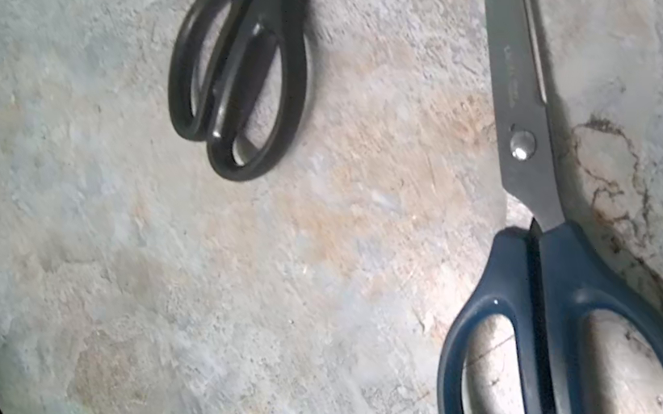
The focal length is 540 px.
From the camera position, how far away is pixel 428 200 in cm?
15.4

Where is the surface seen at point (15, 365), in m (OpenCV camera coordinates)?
(-0.146, 0.072, 0.332)

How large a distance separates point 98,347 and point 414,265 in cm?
17.3

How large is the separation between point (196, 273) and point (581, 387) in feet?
0.49

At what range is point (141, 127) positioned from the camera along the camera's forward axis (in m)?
0.24

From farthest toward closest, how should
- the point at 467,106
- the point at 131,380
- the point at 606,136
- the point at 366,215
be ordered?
the point at 131,380
the point at 366,215
the point at 467,106
the point at 606,136

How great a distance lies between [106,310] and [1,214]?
0.313 ft

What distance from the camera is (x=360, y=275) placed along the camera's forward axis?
0.17 meters

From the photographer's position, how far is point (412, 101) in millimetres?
155

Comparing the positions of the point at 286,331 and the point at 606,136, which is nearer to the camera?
the point at 606,136

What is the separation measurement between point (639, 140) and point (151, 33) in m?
0.19

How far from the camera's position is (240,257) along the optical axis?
21.1 cm

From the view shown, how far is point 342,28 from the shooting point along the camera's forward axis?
0.557 feet

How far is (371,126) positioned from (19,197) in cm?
21.6

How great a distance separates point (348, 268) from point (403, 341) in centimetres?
2.8

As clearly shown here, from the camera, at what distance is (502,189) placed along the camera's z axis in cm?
13.7

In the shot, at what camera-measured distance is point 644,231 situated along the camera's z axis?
11.3 cm

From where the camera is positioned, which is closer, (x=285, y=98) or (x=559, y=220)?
(x=559, y=220)

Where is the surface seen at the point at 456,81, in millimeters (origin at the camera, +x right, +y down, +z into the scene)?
(34, -32, 144)

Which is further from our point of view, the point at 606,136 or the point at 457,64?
the point at 457,64

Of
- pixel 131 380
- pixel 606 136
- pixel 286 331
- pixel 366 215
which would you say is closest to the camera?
pixel 606 136

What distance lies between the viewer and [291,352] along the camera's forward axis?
0.20m

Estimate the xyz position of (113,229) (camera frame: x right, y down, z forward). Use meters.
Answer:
(-0.085, 0.008, 0.264)
